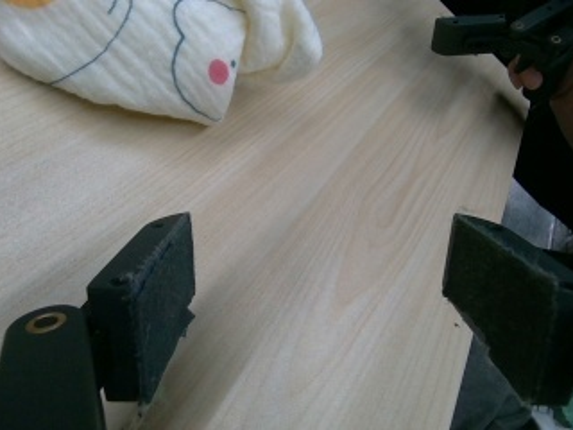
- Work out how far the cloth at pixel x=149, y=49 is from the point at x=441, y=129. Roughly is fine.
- 8 inches
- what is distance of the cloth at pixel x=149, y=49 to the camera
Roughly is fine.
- 5 inches
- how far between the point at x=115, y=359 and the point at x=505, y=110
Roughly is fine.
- 15 inches
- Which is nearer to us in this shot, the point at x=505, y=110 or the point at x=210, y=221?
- the point at x=210, y=221
